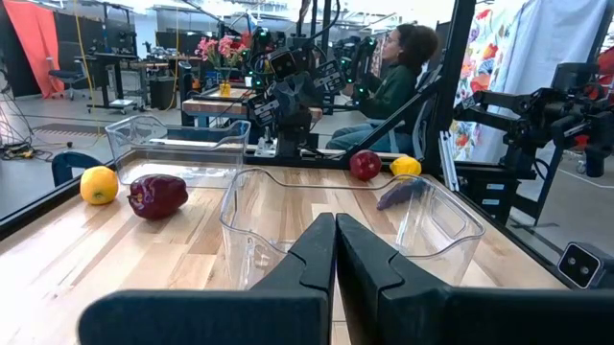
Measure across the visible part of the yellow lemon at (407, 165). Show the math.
Actual size ≈ 6.9 cm
Opposite edges: (390, 165), (420, 165)
Size in pixels = 420 − 390 = 30 px
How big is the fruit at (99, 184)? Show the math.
Actual size ≈ 6.4 cm
Opposite edges: (99, 166), (99, 204)
Size in pixels = 204 − 166 = 38 px
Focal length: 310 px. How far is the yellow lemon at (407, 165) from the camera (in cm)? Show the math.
Distance = focal length × actual size / size in pixels = 310 × 6.9 / 30 = 71.3 cm
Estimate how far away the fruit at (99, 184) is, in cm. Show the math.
Distance = focal length × actual size / size in pixels = 310 × 6.4 / 38 = 52.2 cm
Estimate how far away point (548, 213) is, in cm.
261.4
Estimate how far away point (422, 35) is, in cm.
165.4
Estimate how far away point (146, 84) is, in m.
5.163
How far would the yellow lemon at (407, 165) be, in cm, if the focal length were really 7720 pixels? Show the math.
Distance = focal length × actual size / size in pixels = 7720 × 6.9 / 30 = 1775.6 cm
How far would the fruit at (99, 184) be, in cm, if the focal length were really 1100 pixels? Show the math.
Distance = focal length × actual size / size in pixels = 1100 × 6.4 / 38 = 185.3 cm
